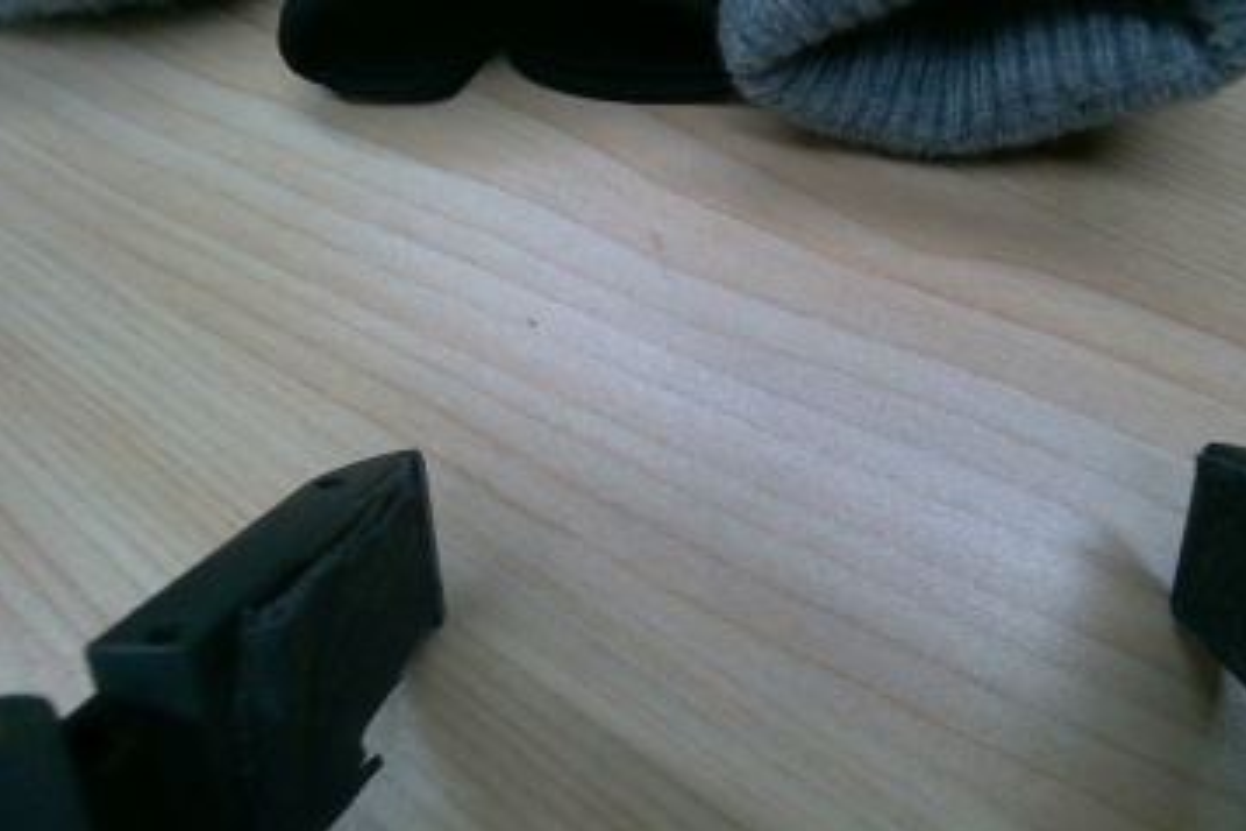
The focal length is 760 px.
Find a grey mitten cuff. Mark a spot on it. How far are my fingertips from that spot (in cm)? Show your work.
Where the fingertips would meet: at (795, 462), depth ≈ 11.2 cm
Grey mitten cuff: at (919, 78), depth ≈ 12.0 cm
Ahead = object depth - fingertip depth = 12.0 - 11.2 = 0.8 cm
Right of the fingertips ≈ 2.1 cm
Down from the fingertips ≈ -6.1 cm
Distance = √(ahead² + right² + down²) = √(0.8² + 2.1² + (-6.1)²) = 6.5 cm
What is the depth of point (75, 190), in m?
0.129
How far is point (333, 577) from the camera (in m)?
0.064
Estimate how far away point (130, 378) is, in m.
0.112
